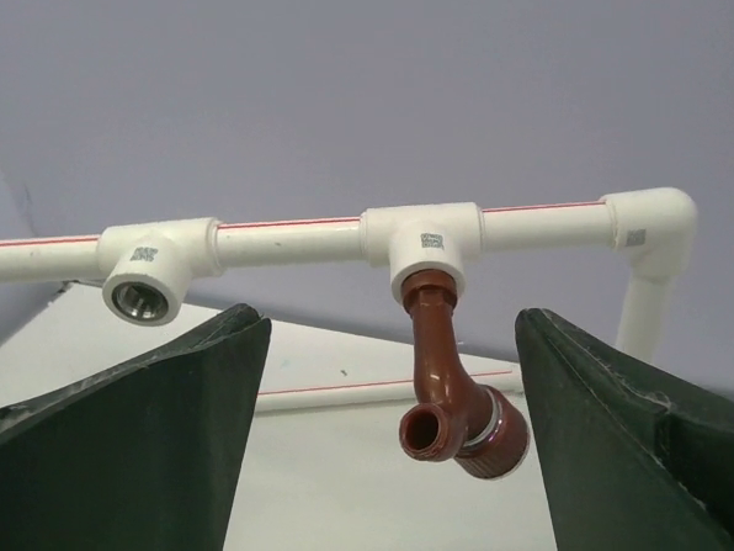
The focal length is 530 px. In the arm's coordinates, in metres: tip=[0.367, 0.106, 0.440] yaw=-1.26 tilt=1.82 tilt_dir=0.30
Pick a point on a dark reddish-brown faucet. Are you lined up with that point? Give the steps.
Dark reddish-brown faucet: at (441, 379)
Spot straight below the gripper: (405, 457)
Error right in the picture ~ 0.015 m
Error up in the picture ~ 0.036 m
Picture right, in the arm's axes = (cos(yaw), sin(yaw)) = (cos(-1.26), sin(-1.26)) = (0.306, -0.952)
Picture up, in the arm's axes = (-sin(yaw), cos(yaw)) = (0.952, 0.306)
Move = error right * picture right + error up * picture up = 0.015 * (0.306, -0.952) + 0.036 * (0.952, 0.306) = (0.039, -0.003) m
Target = tip + move = (0.367, 0.106) + (0.039, -0.003) = (0.406, 0.103) m
Length of the move = sqrt(0.039**2 + (-0.003)**2) = 0.039 m
Lined up (within 0.02 m)? 0.039 >= 0.02, so no
